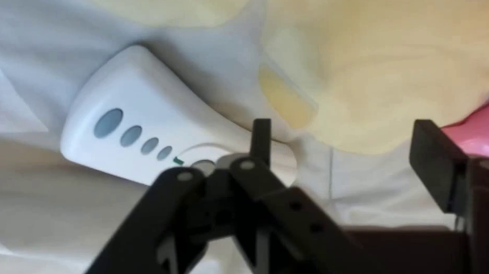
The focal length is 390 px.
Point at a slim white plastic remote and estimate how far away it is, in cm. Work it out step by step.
Pixel: (163, 116)
Opposite edges: (119, 176), (189, 89)
Size in pixels = √((189 − 119)² + (176 − 89)²) = 112 px
Real size ≈ 5.5 cm
Depth = focal length × real size ÷ size in pixels = 390 × 5.5 ÷ 112 = 19.2 cm
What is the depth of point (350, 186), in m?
0.27
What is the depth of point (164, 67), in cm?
18.2
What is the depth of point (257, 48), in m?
0.19
